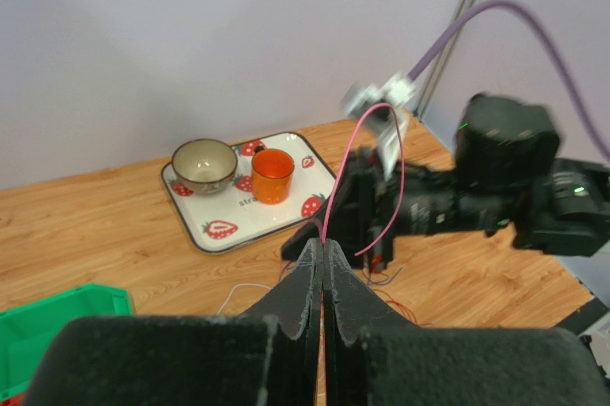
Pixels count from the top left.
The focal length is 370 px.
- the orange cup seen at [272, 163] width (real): 3.1 inches.
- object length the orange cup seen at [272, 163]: 4.6 inches.
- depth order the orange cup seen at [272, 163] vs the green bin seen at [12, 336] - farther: The orange cup.
